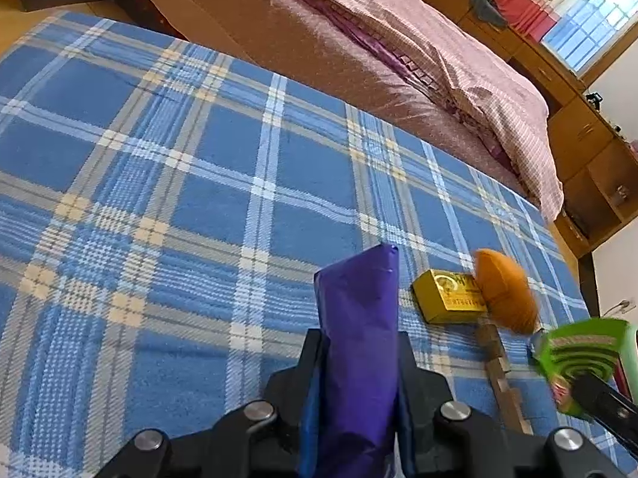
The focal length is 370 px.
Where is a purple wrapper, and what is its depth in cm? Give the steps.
Pixel: (357, 377)
Edge pixels: (322, 377), (397, 377)
Apparent size = 397 - 322 = 75 px
True size: about 1.9 cm
Depth = focal length * true size / apparent size = 370 * 1.9 / 75 = 9.4 cm
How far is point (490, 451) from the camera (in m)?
0.064
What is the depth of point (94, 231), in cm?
12.0
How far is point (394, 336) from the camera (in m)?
0.096
